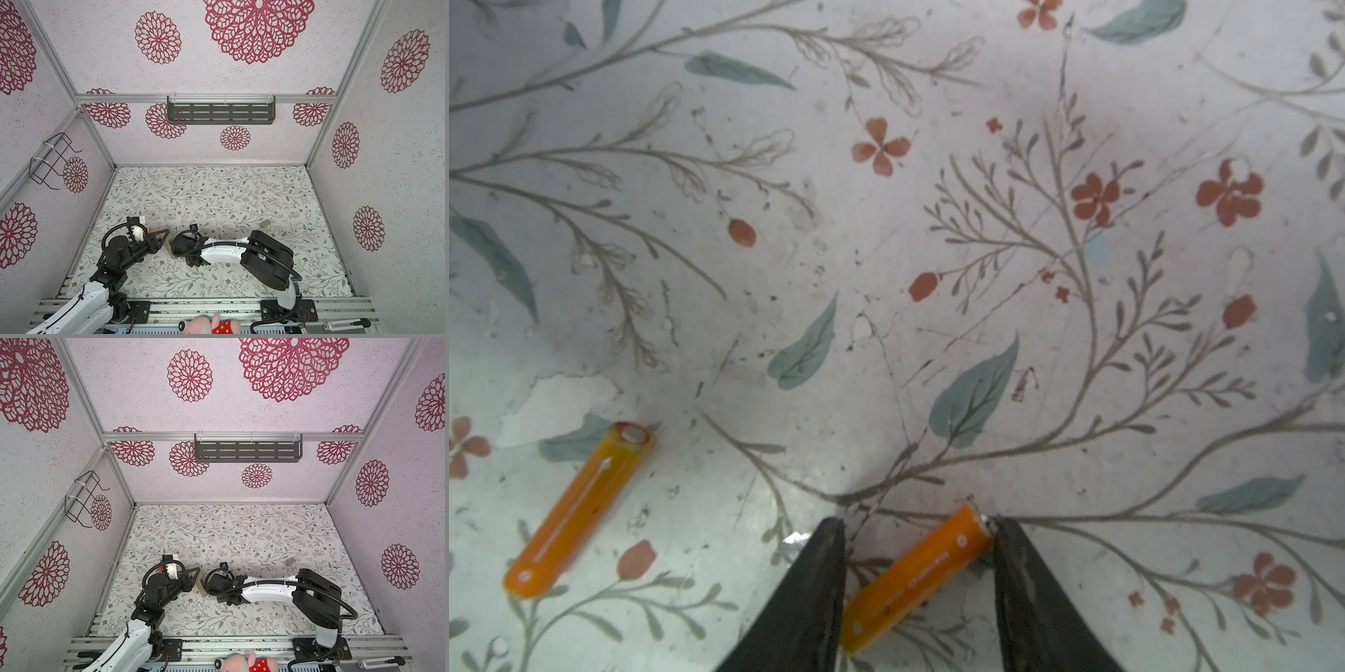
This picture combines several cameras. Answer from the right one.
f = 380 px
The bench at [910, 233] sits 9.8 centimetres from the camera.
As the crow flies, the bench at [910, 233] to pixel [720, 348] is 5.8 centimetres.
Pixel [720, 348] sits 10.2 centimetres from the camera.
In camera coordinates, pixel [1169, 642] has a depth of 9.5 centimetres.
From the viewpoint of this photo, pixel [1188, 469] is 9.4 centimetres away.
